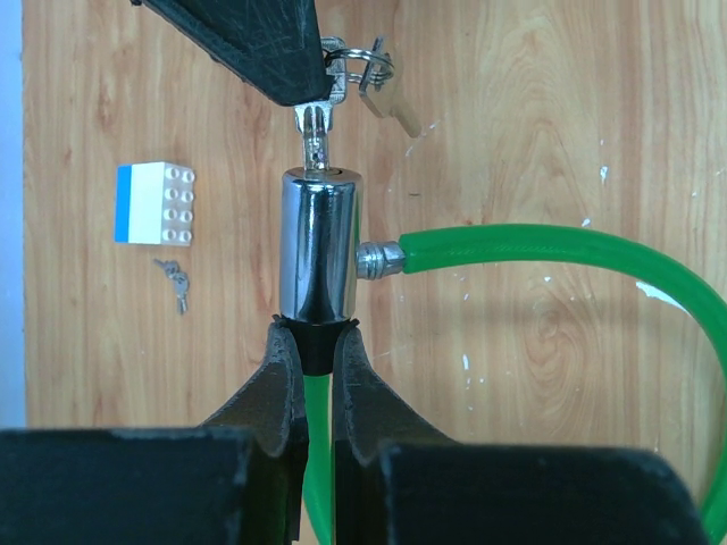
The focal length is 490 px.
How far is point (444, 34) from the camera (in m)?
0.294
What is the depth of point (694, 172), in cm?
23.0
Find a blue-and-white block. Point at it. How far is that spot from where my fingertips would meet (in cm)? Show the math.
Where the fingertips would meet: at (322, 334), depth: about 14.9 cm
Blue-and-white block: at (156, 184), depth: about 38.3 cm
Ahead = object depth - fingertip depth = 38.3 - 14.9 = 23.4 cm
Right of the fingertips: about -13.2 cm
Down from the fingertips: about -9.0 cm
Total distance = sqrt(ahead^2 + right^2 + down^2) = sqrt(23.4^2 + (-13.2)^2 + (-9.0)^2) = 28.3 cm
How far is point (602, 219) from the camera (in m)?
0.251
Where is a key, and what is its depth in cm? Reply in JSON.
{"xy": [379, 87], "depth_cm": 13.6}
